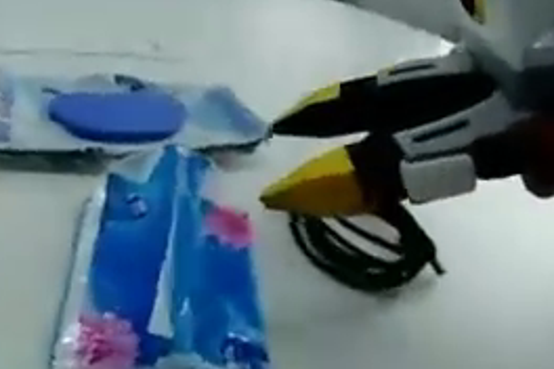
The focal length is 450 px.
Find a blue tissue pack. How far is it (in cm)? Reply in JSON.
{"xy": [162, 313], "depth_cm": 16.6}
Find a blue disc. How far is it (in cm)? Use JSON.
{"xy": [116, 116], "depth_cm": 31.4}
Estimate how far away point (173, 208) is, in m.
0.211
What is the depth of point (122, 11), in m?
0.531
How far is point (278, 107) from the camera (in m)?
0.426
